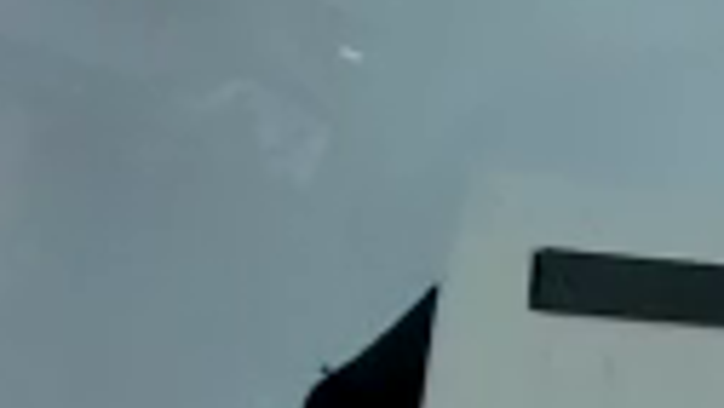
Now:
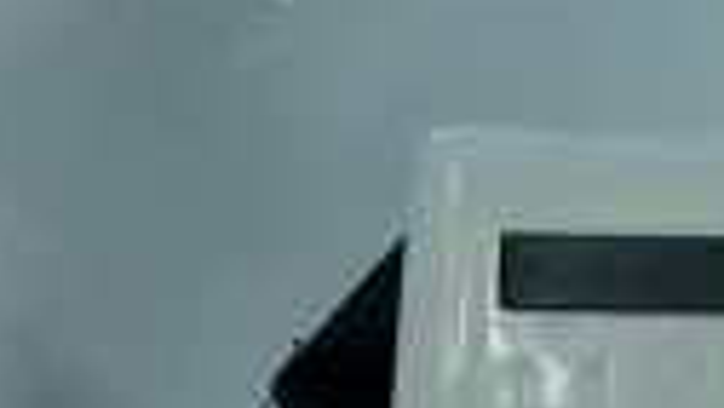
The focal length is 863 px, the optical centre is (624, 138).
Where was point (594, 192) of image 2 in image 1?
moved
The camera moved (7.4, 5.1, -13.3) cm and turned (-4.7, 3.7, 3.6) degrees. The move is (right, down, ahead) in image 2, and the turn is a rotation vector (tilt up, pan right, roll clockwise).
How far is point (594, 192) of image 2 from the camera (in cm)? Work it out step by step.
In image 1: it moved, so can't triangulate
Depth ≈ 9.4 cm
